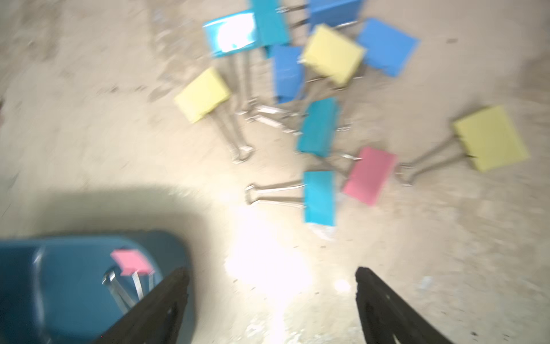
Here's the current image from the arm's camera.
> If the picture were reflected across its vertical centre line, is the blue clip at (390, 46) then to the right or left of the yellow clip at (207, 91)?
left
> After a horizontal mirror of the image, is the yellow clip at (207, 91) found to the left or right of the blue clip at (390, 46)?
right
